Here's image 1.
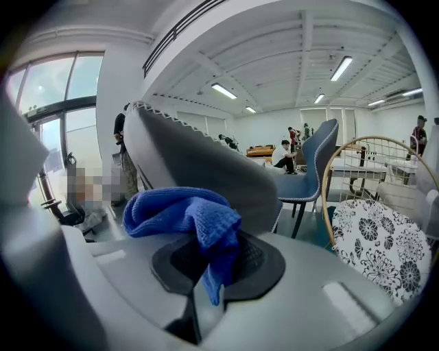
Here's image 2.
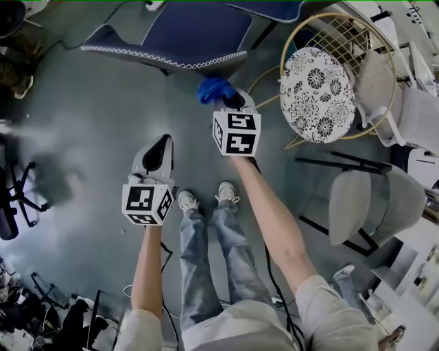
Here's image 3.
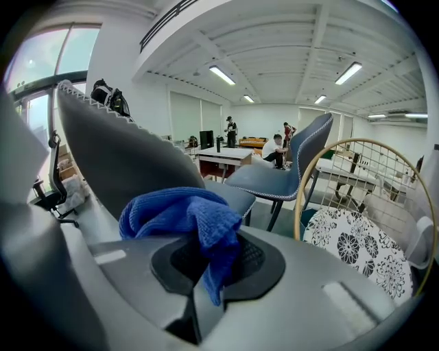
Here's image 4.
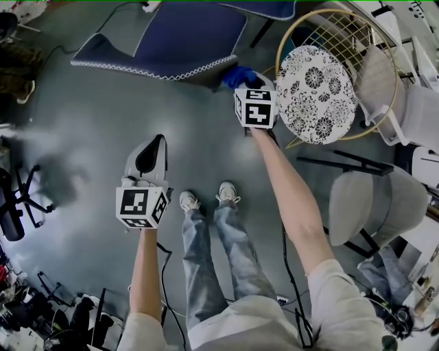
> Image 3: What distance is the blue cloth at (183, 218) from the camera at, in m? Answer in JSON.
{"value_m": 0.066}
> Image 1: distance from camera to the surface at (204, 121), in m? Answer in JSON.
{"value_m": 4.506}
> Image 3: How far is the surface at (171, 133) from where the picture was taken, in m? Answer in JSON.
{"value_m": 3.168}
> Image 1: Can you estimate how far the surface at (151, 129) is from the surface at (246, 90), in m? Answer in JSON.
{"value_m": 4.179}
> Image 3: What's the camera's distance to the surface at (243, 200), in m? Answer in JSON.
{"value_m": 0.444}
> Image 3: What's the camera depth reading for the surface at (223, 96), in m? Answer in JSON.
{"value_m": 4.610}
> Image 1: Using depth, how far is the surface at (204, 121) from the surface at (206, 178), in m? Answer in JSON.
{"value_m": 5.083}
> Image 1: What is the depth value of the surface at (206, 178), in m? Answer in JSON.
{"value_m": 0.110}
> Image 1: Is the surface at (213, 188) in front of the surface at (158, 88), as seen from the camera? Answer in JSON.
{"value": true}
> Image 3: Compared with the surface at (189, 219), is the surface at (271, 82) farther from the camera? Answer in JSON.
{"value": true}
